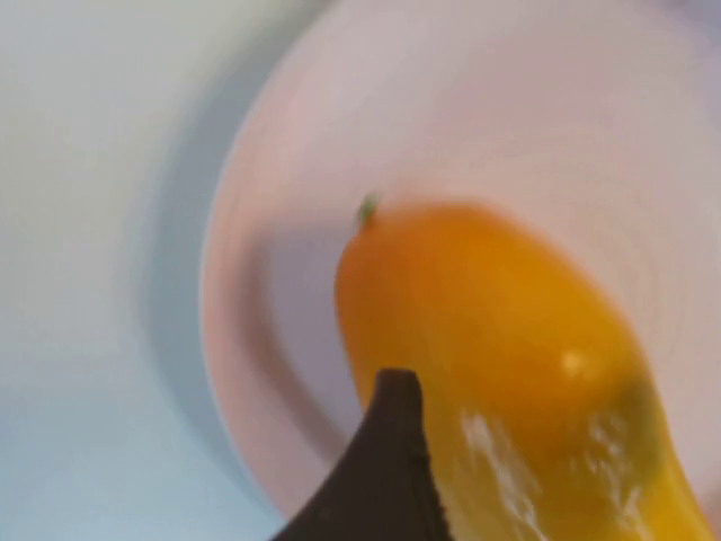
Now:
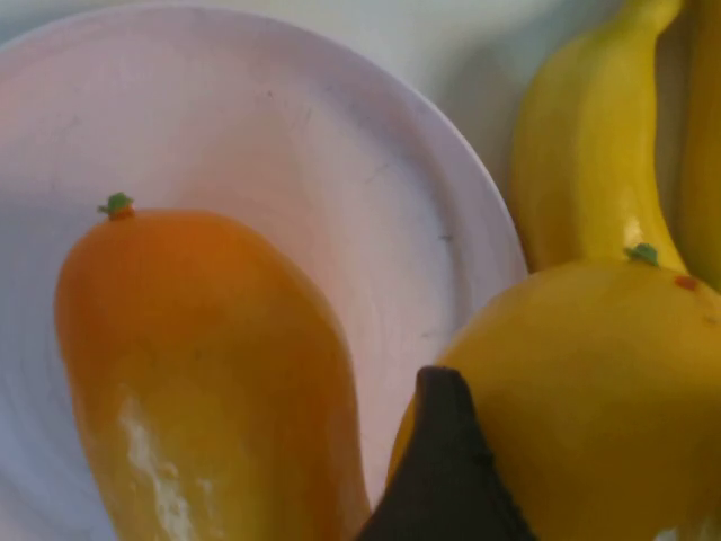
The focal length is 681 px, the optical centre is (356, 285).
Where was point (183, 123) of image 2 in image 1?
[461, 99]
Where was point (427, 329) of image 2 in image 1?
out of view
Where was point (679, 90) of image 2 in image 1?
out of view
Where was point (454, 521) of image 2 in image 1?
on the gripper
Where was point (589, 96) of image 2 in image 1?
out of view
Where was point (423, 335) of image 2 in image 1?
out of view
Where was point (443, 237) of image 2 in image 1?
out of view
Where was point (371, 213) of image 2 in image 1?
[693, 122]
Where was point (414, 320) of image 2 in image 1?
out of view
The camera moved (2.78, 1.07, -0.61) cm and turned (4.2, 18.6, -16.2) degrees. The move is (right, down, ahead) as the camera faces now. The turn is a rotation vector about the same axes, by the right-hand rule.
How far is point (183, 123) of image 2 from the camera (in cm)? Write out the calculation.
Match in image 1: (461, 99)
Lens distortion: small
Without the rotation = (461, 99) rotated by (-4.2, -18.6, 16.2) degrees = (281, 157)
Parallax in x = 281 - 183 = 98 px
Pixels from centre = 281 - 356 = -75 px
Depth = (focal length * move right - pixels from centre * move ahead) / parallax = (681 * 2.78 - (-75) * (-0.61)) / 98 = (1893.18 - 45.75) / 98 = 1847.43 / 98 = 18.9 cm
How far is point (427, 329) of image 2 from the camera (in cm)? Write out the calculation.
Match in image 1: out of view, so can't triangulate
Depth by eye ~ 21.3 cm
